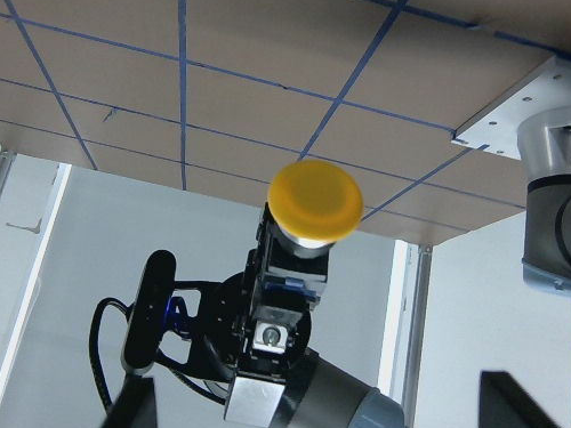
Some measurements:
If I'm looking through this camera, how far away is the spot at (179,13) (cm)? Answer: about 65.6 centimetres
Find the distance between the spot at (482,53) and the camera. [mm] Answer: about 626 millimetres
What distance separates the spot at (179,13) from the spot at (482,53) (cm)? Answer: about 37.2 centimetres
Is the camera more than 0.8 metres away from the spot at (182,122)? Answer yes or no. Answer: yes
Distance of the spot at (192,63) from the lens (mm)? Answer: about 771 millimetres
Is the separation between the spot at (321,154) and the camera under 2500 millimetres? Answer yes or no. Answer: yes
